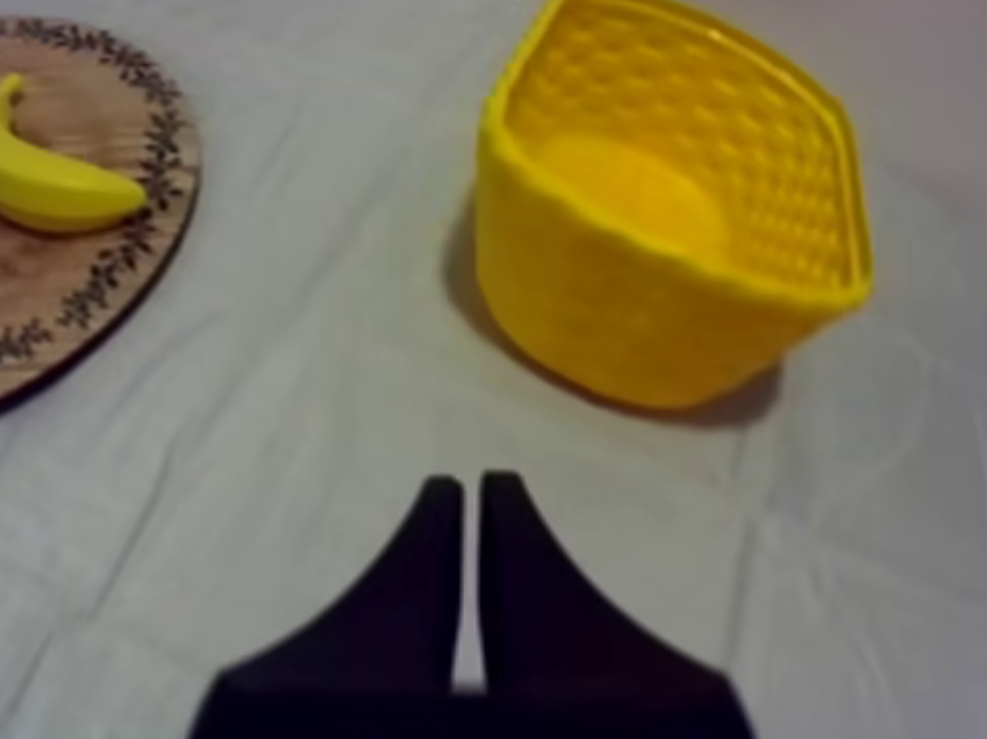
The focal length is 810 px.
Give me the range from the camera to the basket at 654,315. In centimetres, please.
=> The basket at 654,315 lies at roughly 31.1cm from the camera.
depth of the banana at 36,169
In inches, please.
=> Relative to the camera, the banana at 36,169 sits at a depth of 12.3in.
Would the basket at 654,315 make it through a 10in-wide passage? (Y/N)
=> Y
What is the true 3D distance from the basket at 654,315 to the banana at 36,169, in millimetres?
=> A string stretched from the basket at 654,315 to the banana at 36,169 would measure 280mm.
